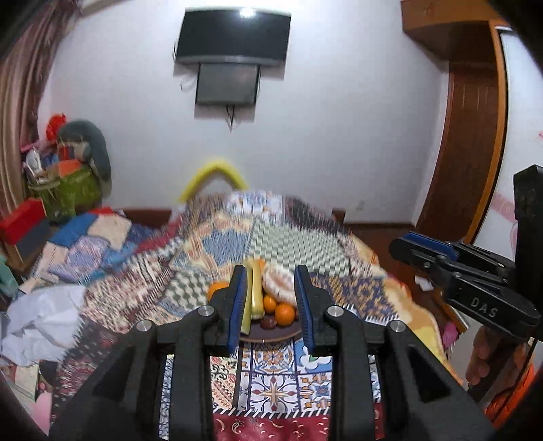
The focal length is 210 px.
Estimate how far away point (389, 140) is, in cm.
153.3
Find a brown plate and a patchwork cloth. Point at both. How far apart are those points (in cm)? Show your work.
Brown plate: pixel (278, 334), depth ≈ 28.4 cm
Patchwork cloth: pixel (283, 245), depth ≈ 55.9 cm
Gap across the image ≈ 10.7 cm
Depth gap = 55.9 − 28.4 = 27.5 cm
Distance = √(gap across the image² + depth gap²) = √(10.7² + 27.5²) = 29.5 cm
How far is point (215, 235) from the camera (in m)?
0.544
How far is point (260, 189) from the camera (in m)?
1.568
